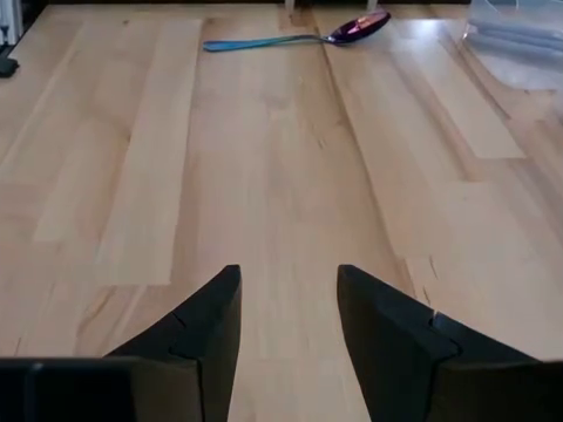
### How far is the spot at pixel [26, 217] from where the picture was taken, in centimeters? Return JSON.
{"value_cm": 24.2}

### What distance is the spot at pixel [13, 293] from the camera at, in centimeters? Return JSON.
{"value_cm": 20.6}

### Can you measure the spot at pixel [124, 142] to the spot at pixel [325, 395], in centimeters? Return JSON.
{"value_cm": 23.5}

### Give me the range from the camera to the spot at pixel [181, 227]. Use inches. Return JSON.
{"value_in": 9.7}

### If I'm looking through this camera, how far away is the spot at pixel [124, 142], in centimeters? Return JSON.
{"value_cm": 29.8}

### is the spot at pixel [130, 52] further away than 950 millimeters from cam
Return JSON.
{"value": false}

